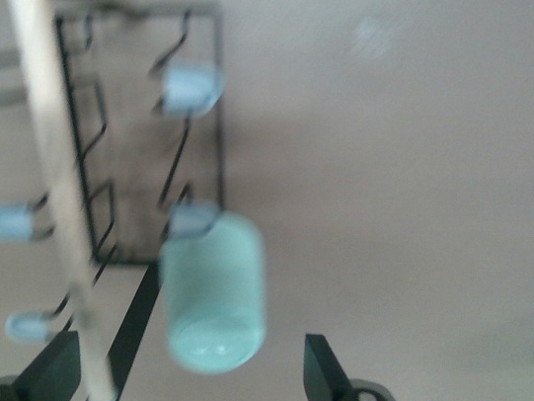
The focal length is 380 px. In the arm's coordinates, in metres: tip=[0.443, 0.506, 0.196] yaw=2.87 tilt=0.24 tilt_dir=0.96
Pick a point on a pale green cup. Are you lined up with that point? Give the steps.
Pale green cup: at (210, 295)
Spot straight below the gripper: (209, 272)
Gap right in the image ≈ 0.001 m
Gap up in the image ≈ -0.009 m
Image right, in the arm's axes = (cos(yaw), sin(yaw)) = (cos(2.87), sin(2.87)) = (-0.963, 0.268)
Image up, in the arm's axes = (-sin(yaw), cos(yaw)) = (-0.268, -0.963)
Move = gap right * image right + gap up * image up = 0.001 * (-0.963, 0.268) + (-0.009) * (-0.268, -0.963) = (0.001, 0.009) m
Target = tip + move = (0.443, 0.506) + (0.001, 0.009) = (0.444, 0.515) m
Length of the move = sqrt(0.001^2 + 0.009^2) = 0.009 m
Lined up (within 0.02 m)? 0.009 < 0.02, so yes
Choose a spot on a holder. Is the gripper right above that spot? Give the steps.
Holder: at (198, 103)
Spot straight below the gripper: (209, 272)
Gap right in the image ≈ -0.003 m
Gap up in the image ≈ 0.095 m
Image right, in the arm's axes = (cos(yaw), sin(yaw)) = (cos(2.87), sin(2.87)) = (-0.963, 0.268)
Image up, in the arm's axes = (-sin(yaw), cos(yaw)) = (-0.268, -0.963)
Move = gap right * image right + gap up * image up = -0.003 * (-0.963, 0.268) + 0.095 * (-0.268, -0.963) = (-0.023, -0.092) m
Target = tip + move = (0.443, 0.506) + (-0.023, -0.092) = (0.420, 0.414) m
Length of the move = sqrt((-0.023)^2 + (-0.092)^2) = 0.095 m
Lined up (within 0.02 m)? 0.095 >= 0.02, so no
